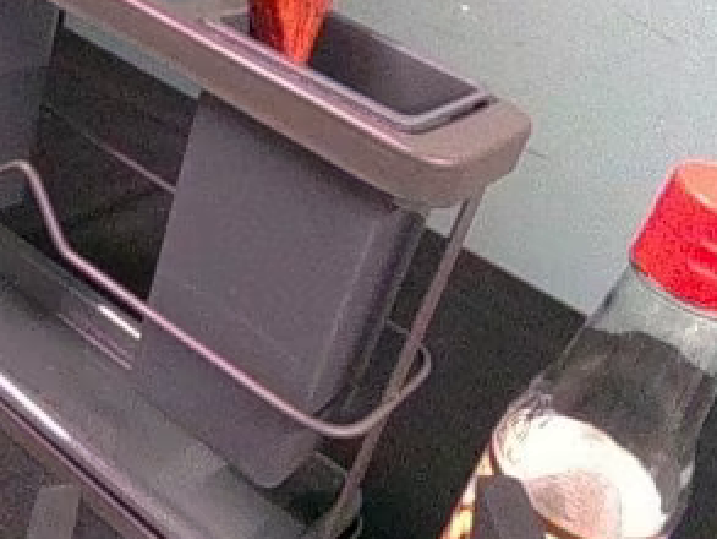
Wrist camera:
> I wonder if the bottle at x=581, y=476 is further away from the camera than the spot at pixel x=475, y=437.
no
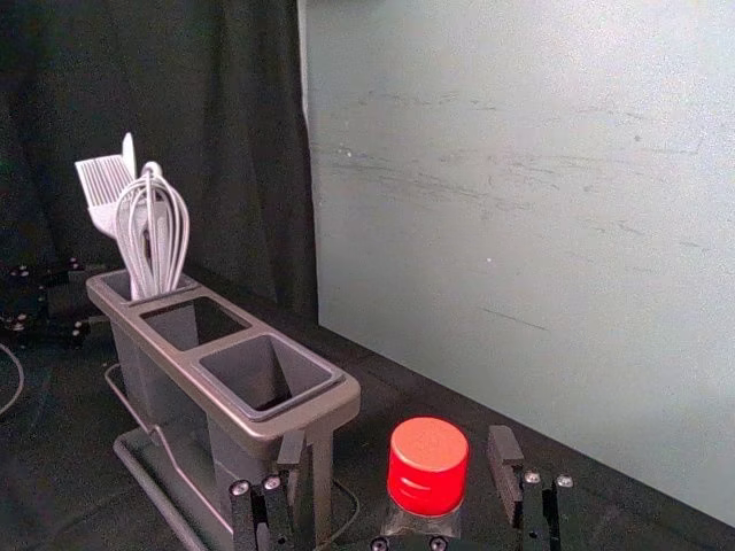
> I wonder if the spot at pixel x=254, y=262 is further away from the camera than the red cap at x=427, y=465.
yes
